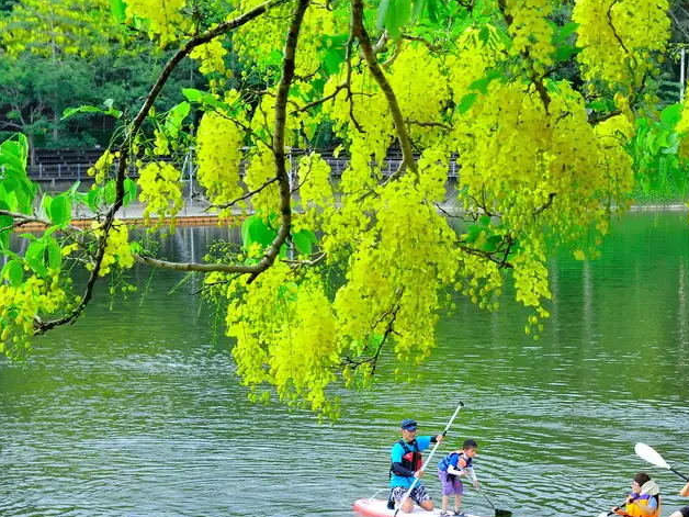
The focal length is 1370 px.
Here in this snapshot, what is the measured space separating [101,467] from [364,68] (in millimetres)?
14165

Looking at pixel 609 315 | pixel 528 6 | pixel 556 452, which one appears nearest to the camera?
pixel 528 6

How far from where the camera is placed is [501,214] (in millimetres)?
6222

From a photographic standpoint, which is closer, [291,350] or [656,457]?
[291,350]

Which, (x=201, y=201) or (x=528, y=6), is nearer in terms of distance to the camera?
(x=528, y=6)

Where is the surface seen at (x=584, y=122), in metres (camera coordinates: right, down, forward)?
(0.96, -0.55, 5.47)

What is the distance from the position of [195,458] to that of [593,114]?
1415 centimetres

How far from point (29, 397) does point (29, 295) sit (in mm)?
19760

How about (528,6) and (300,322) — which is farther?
(300,322)

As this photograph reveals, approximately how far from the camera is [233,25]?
18.5ft

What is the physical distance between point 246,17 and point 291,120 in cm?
169

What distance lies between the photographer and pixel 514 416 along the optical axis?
22.8 metres

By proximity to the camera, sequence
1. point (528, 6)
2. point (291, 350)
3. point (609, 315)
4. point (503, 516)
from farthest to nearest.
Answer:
point (609, 315)
point (503, 516)
point (291, 350)
point (528, 6)

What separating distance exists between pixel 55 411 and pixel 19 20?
35.2 metres

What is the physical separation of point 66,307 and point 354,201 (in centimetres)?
166

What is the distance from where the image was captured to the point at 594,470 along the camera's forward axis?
19267 mm

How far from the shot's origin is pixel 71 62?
198ft

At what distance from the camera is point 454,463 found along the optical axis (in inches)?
688

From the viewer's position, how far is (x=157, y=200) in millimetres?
6591

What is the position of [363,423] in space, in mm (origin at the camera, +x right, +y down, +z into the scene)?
(317, 2724, 22590)

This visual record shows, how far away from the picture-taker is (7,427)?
2311 centimetres

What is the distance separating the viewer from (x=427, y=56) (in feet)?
24.4

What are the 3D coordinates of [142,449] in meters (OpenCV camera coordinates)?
(-3.12, 2.94, 21.20)
